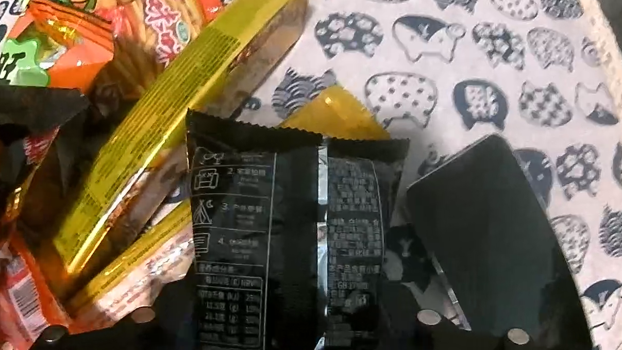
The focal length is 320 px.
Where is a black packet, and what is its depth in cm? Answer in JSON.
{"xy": [292, 211], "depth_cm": 9.9}
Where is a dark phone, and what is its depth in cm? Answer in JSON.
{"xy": [478, 216], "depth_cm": 13.8}
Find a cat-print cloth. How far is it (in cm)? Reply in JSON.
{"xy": [464, 36], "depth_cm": 16.7}
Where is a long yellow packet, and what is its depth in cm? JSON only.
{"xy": [226, 62], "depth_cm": 13.4}
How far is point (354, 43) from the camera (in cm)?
17.5
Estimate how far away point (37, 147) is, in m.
0.09
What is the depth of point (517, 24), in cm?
16.1
